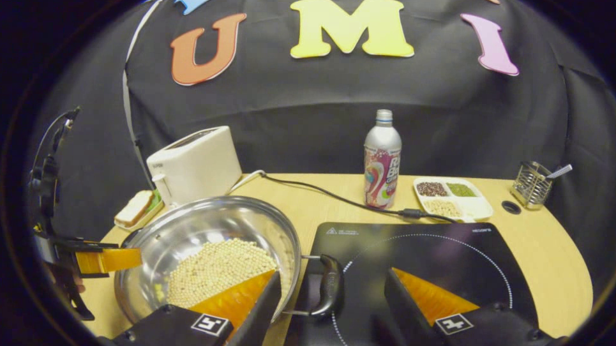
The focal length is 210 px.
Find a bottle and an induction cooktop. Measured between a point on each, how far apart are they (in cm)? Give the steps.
Bottle: at (383, 142), depth ≈ 32.7 cm
Induction cooktop: at (435, 253), depth ≈ 22.7 cm
Difference in the image plane ≈ 18.9 cm
Depth difference = 32.7 - 22.7 = 10.0 cm
Straight-line distance = sqrt(difference in the image plane^2 + depth difference^2) = sqrt(18.9^2 + 10.0^2) = 21.4 cm
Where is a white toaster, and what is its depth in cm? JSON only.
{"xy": [193, 166], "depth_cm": 33.9}
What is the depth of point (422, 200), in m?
0.390
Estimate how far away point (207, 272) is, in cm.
25.3
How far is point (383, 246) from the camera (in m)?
0.249
